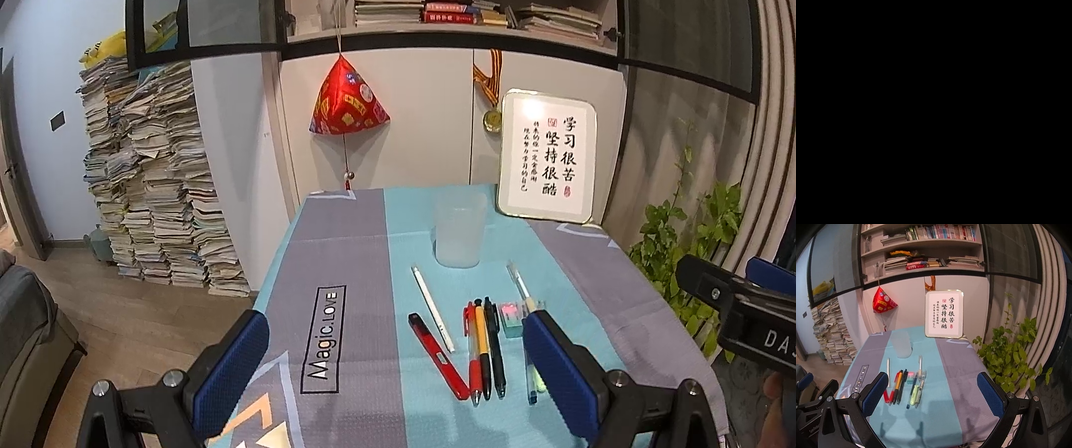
### Report the depth value at the frosted cup near (901, 345). Measure in meters. No need to be exact. Just the number.
0.39

### The point at (907, 274) is how far from the camera in meters? No need to be exact. Just the number.
0.65

### between the point at (891, 257) and the point at (984, 369) which is further from camera
point at (891, 257)

### What's the range from the camera to the eraser near (910, 377) in meters? No need to be exact. Just the number.
0.33

### Looking at this photo, would you say the point at (962, 313) is nearer to the camera than the tabletop near (968, 362)?
no

### Of the point at (928, 426) and the point at (933, 302), which lies nearer to the camera?
point at (928, 426)

